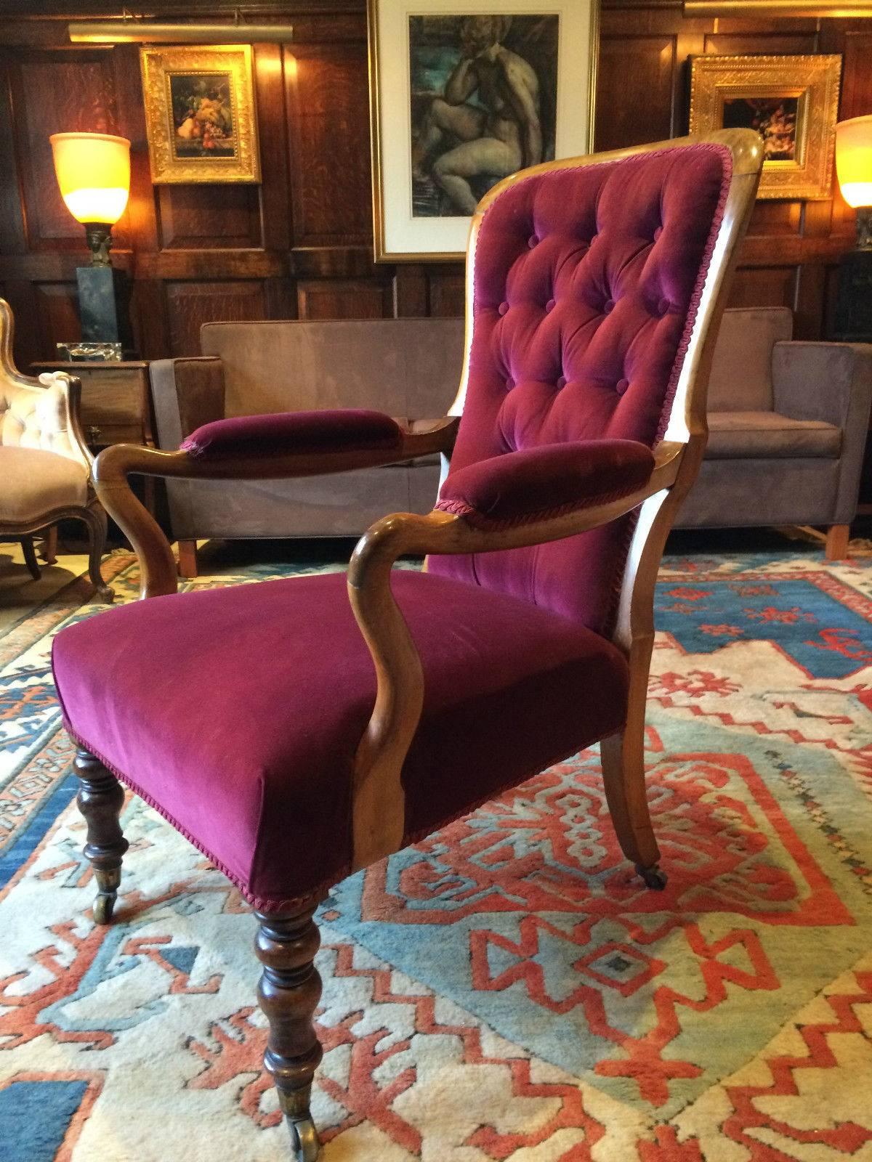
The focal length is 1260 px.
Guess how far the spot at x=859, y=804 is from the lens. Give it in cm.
about 184.8 centimeters
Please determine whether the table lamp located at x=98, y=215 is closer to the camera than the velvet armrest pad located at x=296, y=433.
no
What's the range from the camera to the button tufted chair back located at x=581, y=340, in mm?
about 1626 millimeters
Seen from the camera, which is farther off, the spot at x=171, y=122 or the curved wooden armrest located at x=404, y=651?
the spot at x=171, y=122
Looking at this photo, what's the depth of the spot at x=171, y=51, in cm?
about 363.2 centimeters
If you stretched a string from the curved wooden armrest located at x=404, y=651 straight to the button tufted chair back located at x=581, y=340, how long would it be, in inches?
about 23.2 inches
